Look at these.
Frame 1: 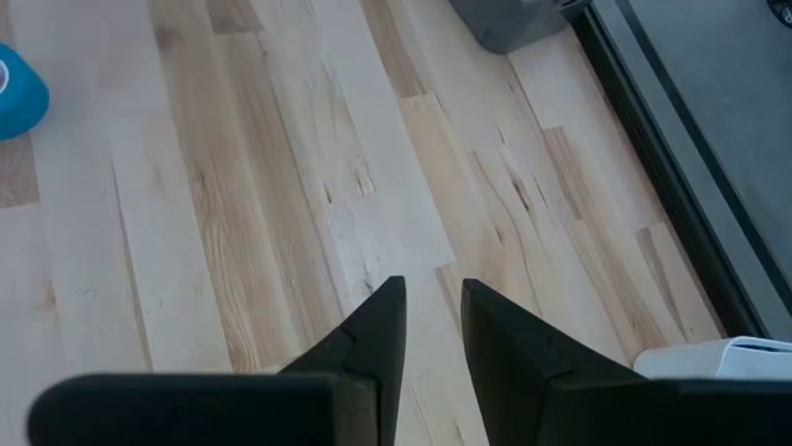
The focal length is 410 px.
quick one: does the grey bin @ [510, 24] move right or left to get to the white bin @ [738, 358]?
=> Right
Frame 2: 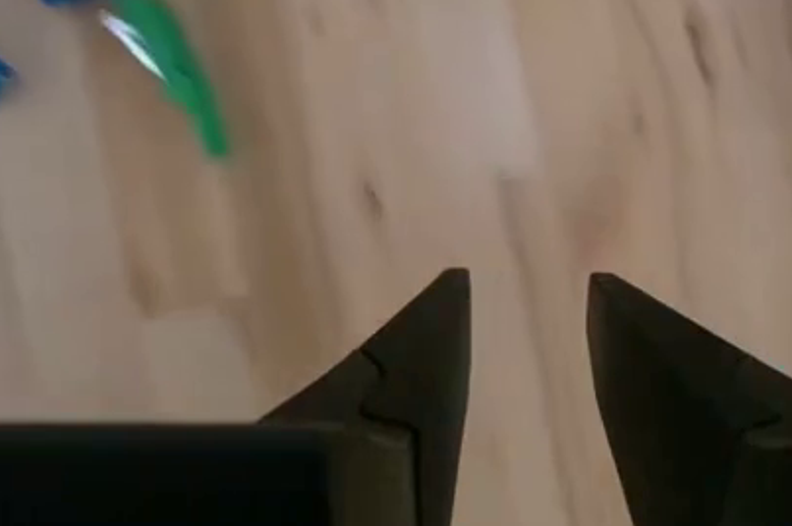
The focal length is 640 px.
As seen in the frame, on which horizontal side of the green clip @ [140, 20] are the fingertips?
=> Right
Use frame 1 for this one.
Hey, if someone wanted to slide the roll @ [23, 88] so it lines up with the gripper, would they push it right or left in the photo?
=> Right
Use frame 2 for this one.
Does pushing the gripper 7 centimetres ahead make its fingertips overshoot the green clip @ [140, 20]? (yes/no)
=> No
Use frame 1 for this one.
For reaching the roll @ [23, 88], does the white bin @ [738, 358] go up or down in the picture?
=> Up
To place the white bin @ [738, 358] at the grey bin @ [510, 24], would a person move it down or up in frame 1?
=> Up
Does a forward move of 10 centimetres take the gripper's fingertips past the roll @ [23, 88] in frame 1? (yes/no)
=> No
